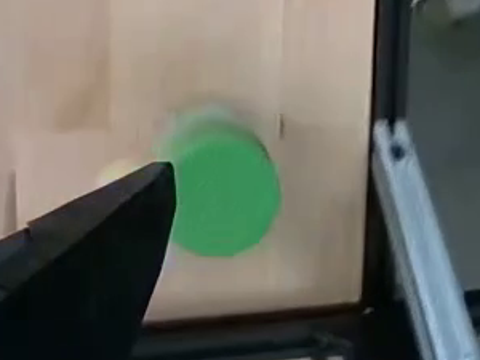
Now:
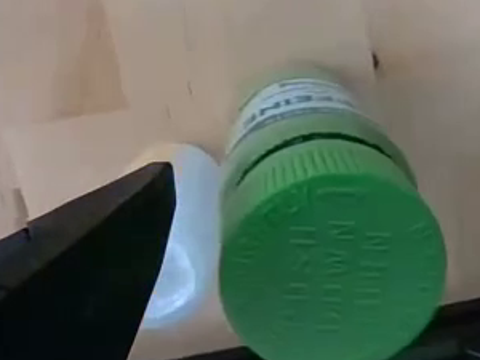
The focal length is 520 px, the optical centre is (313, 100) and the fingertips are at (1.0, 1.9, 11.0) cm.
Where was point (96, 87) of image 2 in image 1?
[91, 111]
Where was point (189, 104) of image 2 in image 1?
[153, 135]
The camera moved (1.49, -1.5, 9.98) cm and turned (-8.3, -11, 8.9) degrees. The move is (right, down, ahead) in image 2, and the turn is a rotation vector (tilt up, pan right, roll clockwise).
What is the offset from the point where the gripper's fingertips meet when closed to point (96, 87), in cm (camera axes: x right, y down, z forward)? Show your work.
In image 1: (91, 111)
Lens distortion: small
Without the rotation = (91, 111) rotated by (8.3, 11, -8.9) degrees = (199, 62)
Parallax in x = 199 - 96 = 103 px
Pixels from centre = 199 - 313 = -114 px
Depth = (focal length * move right - pixels from centre * move ahead) / parallax = (520 * 1.49 - (-114) * 9.98) / 103 = (774.8 - (-1137.72)) / 103 = 1912.52 / 103 = 18.6 cm
Right of the camera = (x - centre x) * depth / focal length = (96 - 313) * 18.6 / 520 = -7.8 cm
Down from the camera = (y - centre y) * depth / focal length = (87 - 100) * 18.6 / 520 = -0.5 cm
From the fingertips = (right, down, depth) - fingertips = (-7.8, -0.5, 18.6) - (1.0, 1.9, 11.0) = (-8.8, -2.4, 7.6) cm
Between the fingers? no
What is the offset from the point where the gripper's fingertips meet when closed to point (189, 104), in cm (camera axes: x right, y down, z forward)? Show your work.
In image 1: (153, 135)
Lens distortion: small
Without the rotation = (153, 135) rotated by (8.3, 11, -8.9) degrees = (259, 76)
Parallax in x = 259 - 189 = 70 px
Pixels from centre = 259 - 313 = -54 px
Depth = (focal length * move right - pixels from centre * move ahead) / parallax = (520 * 1.49 - (-54) * 9.98) / 70 = (774.8 - (-538.92)) / 70 = 1313.72 / 70 = 18.8 cm
Right of the camera = (x - centre x) * depth / focal length = (189 - 313) * 18.8 / 520 = -4.5 cm
Down from the camera = (y - centre y) * depth / focal length = (104 - 100) * 18.8 / 520 = 0.1 cm
From the fingertips = (right, down, depth) - fingertips = (-4.5, 0.1, 18.8) - (1.0, 1.9, 11.0) = (-5.5, -1.8, 7.8) cm
Between the fingers? no
